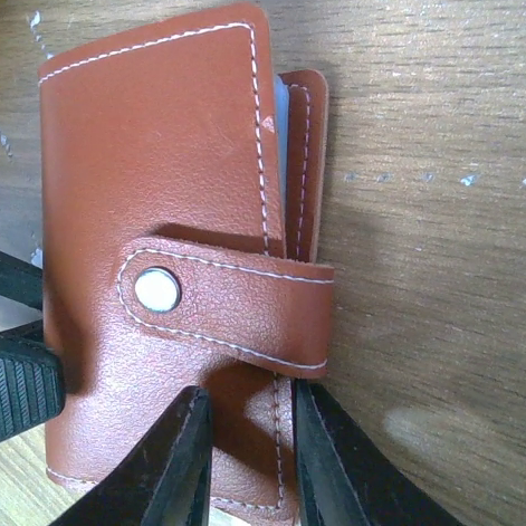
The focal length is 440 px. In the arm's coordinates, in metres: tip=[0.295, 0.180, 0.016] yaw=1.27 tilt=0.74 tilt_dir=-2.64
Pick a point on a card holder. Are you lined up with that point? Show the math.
Card holder: pixel (160, 141)
Where the gripper would land if lowered vertically: (255, 409)
Offset right in the image: about -0.010 m
Offset up in the image: about 0.057 m
Image right, in the arm's axes = (cos(yaw), sin(yaw)) = (cos(1.27), sin(1.27)) = (0.296, 0.955)
Image up, in the arm's axes = (-sin(yaw), cos(yaw)) = (-0.955, 0.296)
Move = offset right * image right + offset up * image up = -0.010 * (0.296, 0.955) + 0.057 * (-0.955, 0.296) = (-0.057, 0.007) m
New position = tip + move = (0.295, 0.180) + (-0.057, 0.007) = (0.238, 0.187) m
Distance to move = sqrt((-0.057)^2 + 0.007^2) = 0.057 m
Lined up (within 0.02 m)? 0.057 >= 0.02, so no
